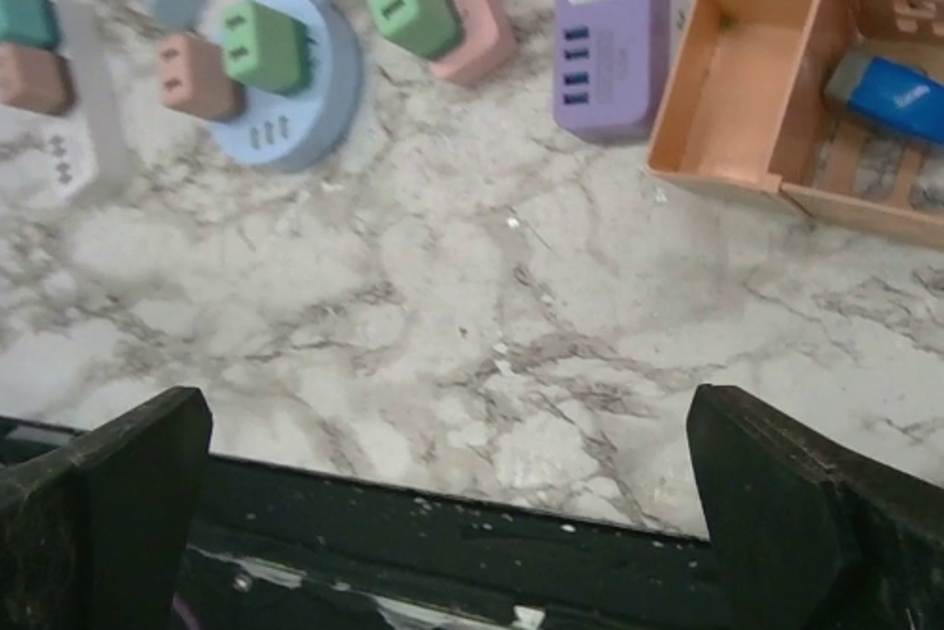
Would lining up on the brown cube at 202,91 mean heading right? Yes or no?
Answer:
no
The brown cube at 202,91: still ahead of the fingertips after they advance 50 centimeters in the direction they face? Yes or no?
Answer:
no
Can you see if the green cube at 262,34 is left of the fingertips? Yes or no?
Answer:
yes
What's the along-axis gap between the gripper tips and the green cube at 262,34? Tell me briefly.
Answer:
About 31.4 centimeters.
